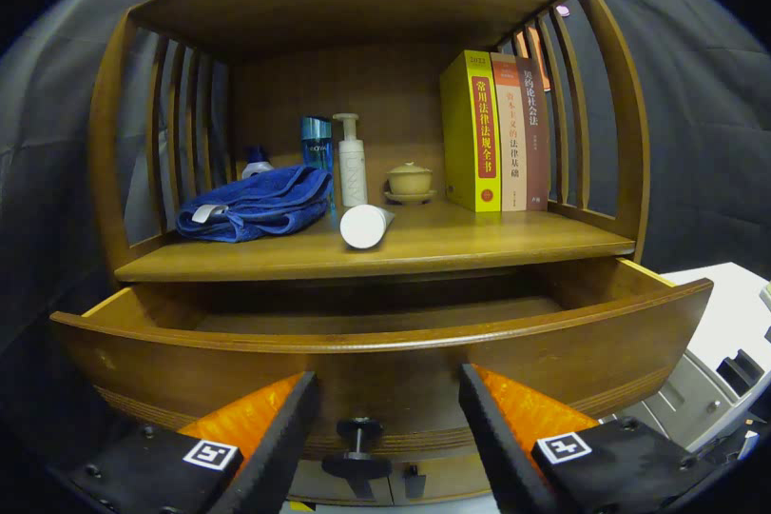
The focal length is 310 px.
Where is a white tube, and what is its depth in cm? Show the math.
Location: (366, 226)
Opposite edges: (340, 218), (384, 237)
Span in pixels = sqrt((384 - 340)^2 + (237 - 218)^2) = 48 px
True span: about 4.3 cm
Depth = focal length * true span / span in pixels = 310 * 4.3 / 48 = 27.8 cm
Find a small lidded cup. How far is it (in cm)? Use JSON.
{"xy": [409, 181], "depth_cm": 52.0}
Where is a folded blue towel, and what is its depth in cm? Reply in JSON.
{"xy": [255, 205], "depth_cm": 34.8}
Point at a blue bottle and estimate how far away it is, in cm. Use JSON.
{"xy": [318, 146], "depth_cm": 51.5}
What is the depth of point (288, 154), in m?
0.582
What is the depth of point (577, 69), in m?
0.284
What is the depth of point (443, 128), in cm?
56.9
